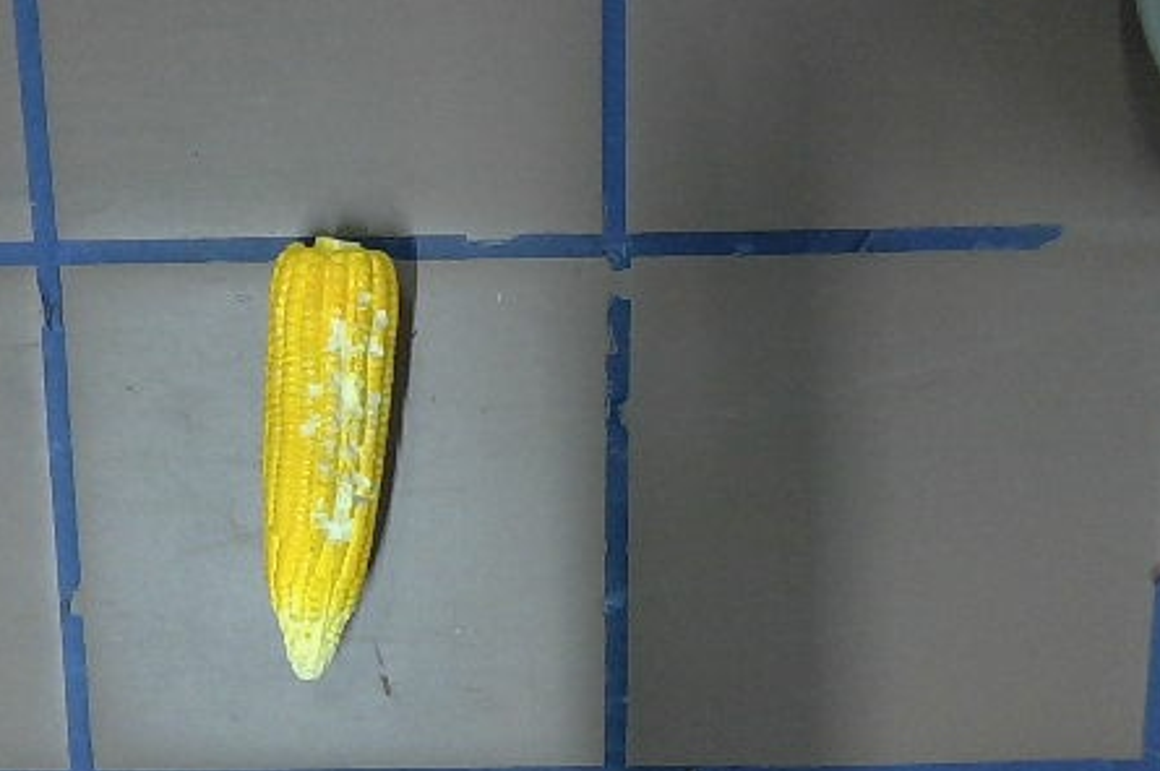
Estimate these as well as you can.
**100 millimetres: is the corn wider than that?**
No

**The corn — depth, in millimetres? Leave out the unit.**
473

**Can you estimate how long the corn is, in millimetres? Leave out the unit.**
182

